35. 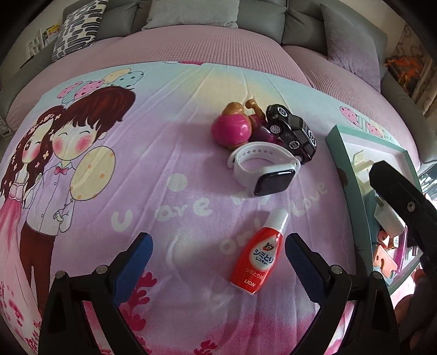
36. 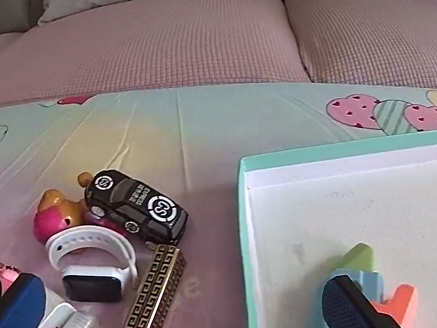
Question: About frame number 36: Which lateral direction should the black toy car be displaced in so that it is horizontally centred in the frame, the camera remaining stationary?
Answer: right

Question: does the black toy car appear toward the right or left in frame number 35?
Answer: right

